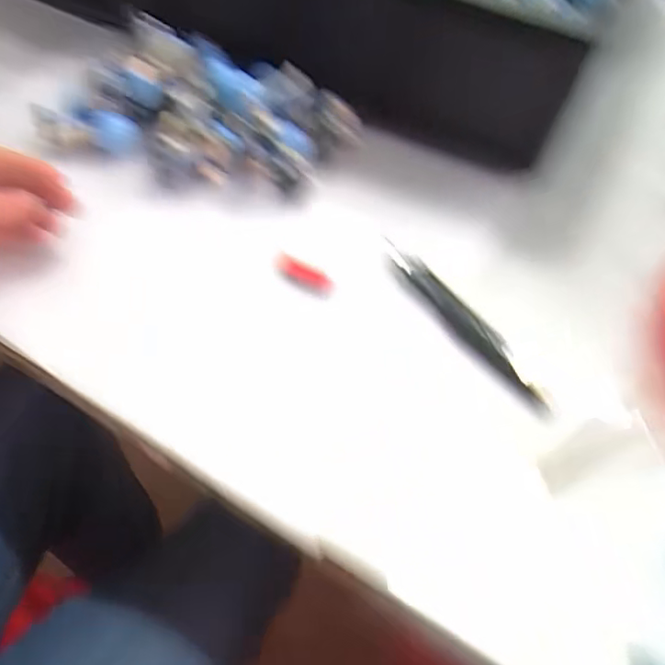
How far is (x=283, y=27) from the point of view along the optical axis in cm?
50.0

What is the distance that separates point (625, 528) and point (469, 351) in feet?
0.41

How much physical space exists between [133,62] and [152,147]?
0.07 m

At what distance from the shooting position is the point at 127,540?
526 mm

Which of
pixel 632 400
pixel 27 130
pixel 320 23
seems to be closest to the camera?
pixel 632 400

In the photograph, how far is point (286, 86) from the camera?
41.5cm

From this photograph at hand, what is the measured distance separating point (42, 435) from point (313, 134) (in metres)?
0.37

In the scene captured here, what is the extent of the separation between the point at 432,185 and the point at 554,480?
232mm

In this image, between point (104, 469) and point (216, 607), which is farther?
point (104, 469)

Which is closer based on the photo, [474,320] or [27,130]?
[474,320]

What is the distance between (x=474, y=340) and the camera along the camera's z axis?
364 millimetres

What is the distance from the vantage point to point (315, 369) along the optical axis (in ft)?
1.22

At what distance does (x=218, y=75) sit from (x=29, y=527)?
1.441 ft

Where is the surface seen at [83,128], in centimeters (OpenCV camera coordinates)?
(-18.5, -15.2, 40.8)

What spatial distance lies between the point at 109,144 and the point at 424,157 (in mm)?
245

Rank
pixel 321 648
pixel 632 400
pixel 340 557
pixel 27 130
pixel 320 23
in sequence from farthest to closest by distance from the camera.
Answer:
pixel 321 648 → pixel 320 23 → pixel 27 130 → pixel 632 400 → pixel 340 557

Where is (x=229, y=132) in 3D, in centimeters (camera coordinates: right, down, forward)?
(-7.5, -14.4, 40.4)

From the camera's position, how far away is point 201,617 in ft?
1.37

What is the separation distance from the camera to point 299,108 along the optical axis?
16.62 inches

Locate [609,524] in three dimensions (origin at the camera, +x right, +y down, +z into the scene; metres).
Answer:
(0.140, 0.097, 0.298)

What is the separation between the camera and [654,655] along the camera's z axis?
0.865 feet

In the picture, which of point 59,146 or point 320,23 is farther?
point 320,23

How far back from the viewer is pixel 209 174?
1.346 feet
